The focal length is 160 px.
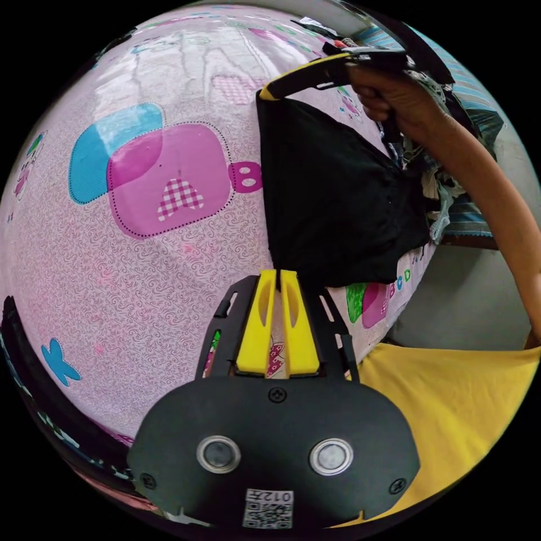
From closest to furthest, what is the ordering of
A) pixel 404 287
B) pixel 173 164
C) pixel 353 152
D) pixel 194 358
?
1. pixel 173 164
2. pixel 194 358
3. pixel 353 152
4. pixel 404 287

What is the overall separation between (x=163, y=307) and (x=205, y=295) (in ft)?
0.187

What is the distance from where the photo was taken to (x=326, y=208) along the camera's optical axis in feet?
0.787

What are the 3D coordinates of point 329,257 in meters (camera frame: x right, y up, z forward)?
(0.095, 0.028, 0.250)

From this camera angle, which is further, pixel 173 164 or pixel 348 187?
pixel 348 187

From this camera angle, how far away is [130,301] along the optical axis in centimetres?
14.8

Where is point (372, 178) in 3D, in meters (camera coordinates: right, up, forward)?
(0.234, 0.223, 0.285)

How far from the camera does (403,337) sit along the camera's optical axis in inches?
101.03

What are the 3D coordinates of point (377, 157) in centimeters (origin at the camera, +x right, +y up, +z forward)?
(28.1, 31.0, 29.4)

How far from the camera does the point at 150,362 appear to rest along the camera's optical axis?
16.2 cm

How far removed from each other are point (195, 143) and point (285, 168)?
13.2cm

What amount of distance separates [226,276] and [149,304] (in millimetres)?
107

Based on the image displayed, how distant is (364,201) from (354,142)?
0.479 feet

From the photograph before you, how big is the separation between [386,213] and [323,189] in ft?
0.738

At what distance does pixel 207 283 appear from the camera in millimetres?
191

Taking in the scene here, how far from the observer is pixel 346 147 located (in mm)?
244

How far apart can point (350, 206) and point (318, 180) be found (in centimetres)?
8.4

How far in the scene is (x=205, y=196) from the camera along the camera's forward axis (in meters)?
0.175

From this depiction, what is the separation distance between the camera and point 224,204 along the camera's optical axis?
0.186 metres

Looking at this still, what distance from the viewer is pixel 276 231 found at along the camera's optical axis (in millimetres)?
215

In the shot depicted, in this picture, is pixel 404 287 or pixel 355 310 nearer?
pixel 355 310

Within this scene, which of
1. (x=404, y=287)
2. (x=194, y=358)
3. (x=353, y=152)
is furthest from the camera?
(x=404, y=287)
